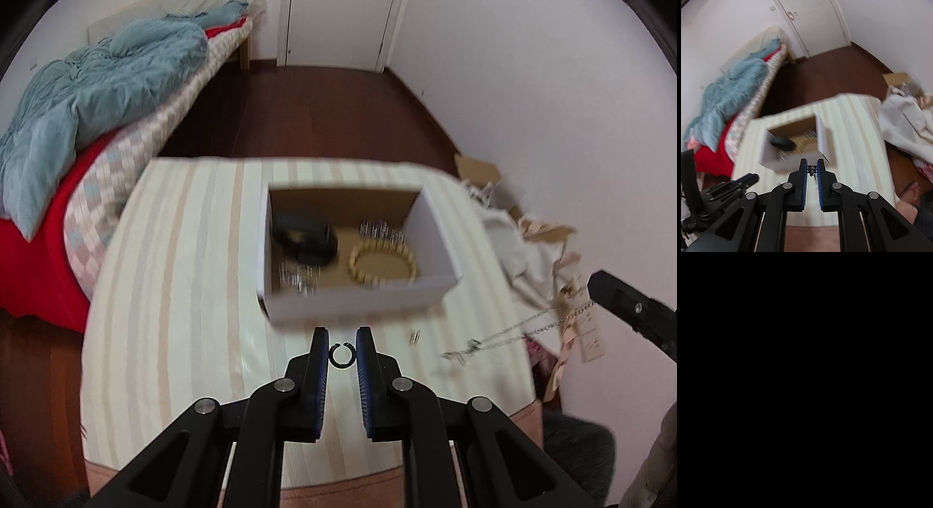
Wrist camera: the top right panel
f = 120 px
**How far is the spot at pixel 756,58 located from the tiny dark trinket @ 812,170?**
approx. 88.9 inches

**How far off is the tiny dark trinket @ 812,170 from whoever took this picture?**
approx. 4.8 inches

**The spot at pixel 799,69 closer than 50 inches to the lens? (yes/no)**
no

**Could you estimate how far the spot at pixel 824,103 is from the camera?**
approx. 17.3 inches

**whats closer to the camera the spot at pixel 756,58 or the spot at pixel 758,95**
the spot at pixel 758,95

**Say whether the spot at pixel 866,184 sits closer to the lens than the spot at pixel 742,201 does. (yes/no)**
no

